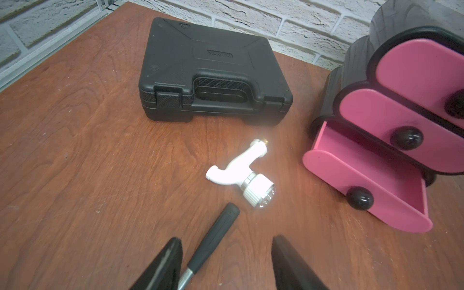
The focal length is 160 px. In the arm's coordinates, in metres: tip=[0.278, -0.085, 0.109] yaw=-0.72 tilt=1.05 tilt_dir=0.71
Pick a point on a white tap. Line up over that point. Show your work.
White tap: pixel (241, 173)
Spot straight below the gripper: (207, 248)
Offset right in the image ≈ 0.038 m
Offset up in the image ≈ 0.080 m
Image right, in the arm's axes = (cos(yaw), sin(yaw)) = (cos(-0.72), sin(-0.72)) = (0.752, -0.659)
Image up, in the arm's axes = (-sin(yaw), cos(yaw)) = (0.659, 0.752)
Move = offset right × image right + offset up × image up = 0.038 × (0.752, -0.659) + 0.080 × (0.659, 0.752) = (0.081, 0.035) m
New position = tip + move = (0.278, -0.085) + (0.081, 0.035) = (0.359, -0.050) m
Distance to move = √(0.081² + 0.035²) = 0.088 m
Lined up before the move (within 0.02 m)? 0.088 ≥ 0.02, so no
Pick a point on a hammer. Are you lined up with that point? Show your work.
Hammer: pixel (215, 233)
Spot straight below the gripper: (207, 248)
Offset right in the image ≈ 0.008 m
Offset up in the image ≈ 0.014 m
Image right, in the arm's axes = (cos(yaw), sin(yaw)) = (cos(-0.72), sin(-0.72)) = (0.752, -0.659)
Image up, in the arm's axes = (-sin(yaw), cos(yaw)) = (0.659, 0.752)
Move = offset right × image right + offset up × image up = 0.008 × (0.752, -0.659) + 0.014 × (0.659, 0.752) = (0.015, 0.005) m
New position = tip + move = (0.278, -0.085) + (0.015, 0.005) = (0.293, -0.080) m
Distance to move = √(0.015² + 0.005²) = 0.016 m
Lined up (within 0.02 m)? 0.016 < 0.02, so yes
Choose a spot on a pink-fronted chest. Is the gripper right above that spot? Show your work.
Pink-fronted chest: pixel (414, 75)
Spot straight below the gripper: (207, 248)
Offset right in the image ≈ 0.200 m
Offset up in the image ≈ 0.153 m
Image right, in the arm's axes = (cos(yaw), sin(yaw)) = (cos(-0.72), sin(-0.72)) = (0.752, -0.659)
Image up, in the arm's axes = (-sin(yaw), cos(yaw)) = (0.659, 0.752)
Move = offset right × image right + offset up × image up = 0.200 × (0.752, -0.659) + 0.153 × (0.659, 0.752) = (0.251, -0.017) m
New position = tip + move = (0.278, -0.085) + (0.251, -0.017) = (0.529, -0.102) m
Distance to move = √(0.251² + (-0.017)²) = 0.252 m
Lined up (within 0.02 m)? 0.252 ≥ 0.02, so no
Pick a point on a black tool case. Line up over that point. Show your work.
Black tool case: pixel (213, 68)
Spot straight below the gripper: (207, 248)
Offset right in the image ≈ -0.013 m, after correcting for the viewing angle (in raw pixels, the point is right of the landing spot)
Offset up in the image ≈ 0.225 m
Image right, in the arm's axes = (cos(yaw), sin(yaw)) = (cos(-0.72), sin(-0.72)) = (0.752, -0.659)
Image up, in the arm's axes = (-sin(yaw), cos(yaw)) = (0.659, 0.752)
Move = offset right × image right + offset up × image up = -0.013 × (0.752, -0.659) + 0.225 × (0.659, 0.752) = (0.138, 0.178) m
New position = tip + move = (0.278, -0.085) + (0.138, 0.178) = (0.416, 0.093) m
Distance to move = √(0.138² + 0.178²) = 0.225 m
Lined up before the move (within 0.02 m)? 0.225 ≥ 0.02, so no
